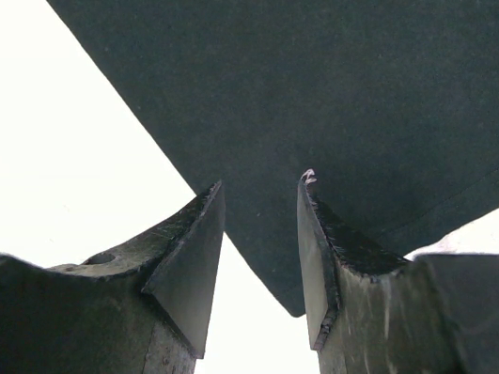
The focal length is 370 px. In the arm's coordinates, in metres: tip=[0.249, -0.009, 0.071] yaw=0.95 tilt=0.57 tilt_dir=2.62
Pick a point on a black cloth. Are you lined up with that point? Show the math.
Black cloth: at (384, 56)
Spot straight below the gripper: (271, 146)
Error right in the picture: about 0.059 m
Error up in the picture: about 0.048 m
Picture right, in the arm's axes = (cos(yaw), sin(yaw)) = (cos(0.95), sin(0.95)) = (0.582, 0.813)
Picture up, in the arm's axes = (-sin(yaw), cos(yaw)) = (-0.813, 0.582)
Move = error right * picture right + error up * picture up = 0.059 * (0.582, 0.813) + 0.048 * (-0.813, 0.582) = (-0.005, 0.076) m
Target = tip + move = (0.249, -0.009) + (-0.005, 0.076) = (0.244, 0.067) m
Length of the move = sqrt((-0.005)^2 + 0.076^2) = 0.076 m
Lined up (within 0.02 m)? 0.076 >= 0.02, so no
